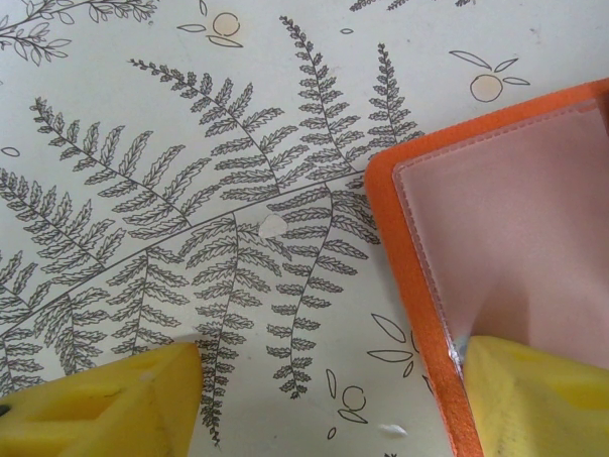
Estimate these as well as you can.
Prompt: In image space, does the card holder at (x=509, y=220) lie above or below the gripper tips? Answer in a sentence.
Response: The card holder at (x=509, y=220) appears above the gripper tips in the image.

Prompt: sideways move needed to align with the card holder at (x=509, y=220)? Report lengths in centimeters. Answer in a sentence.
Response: The sideways correction needed to align the end effector with the card holder at (x=509, y=220) is 4.3cm to the right.

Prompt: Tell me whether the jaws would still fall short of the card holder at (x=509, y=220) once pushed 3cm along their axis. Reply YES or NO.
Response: NO

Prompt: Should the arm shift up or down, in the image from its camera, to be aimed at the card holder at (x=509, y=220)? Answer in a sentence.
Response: To point right at the card holder at (x=509, y=220), the image-frame shift for the gripper is up.

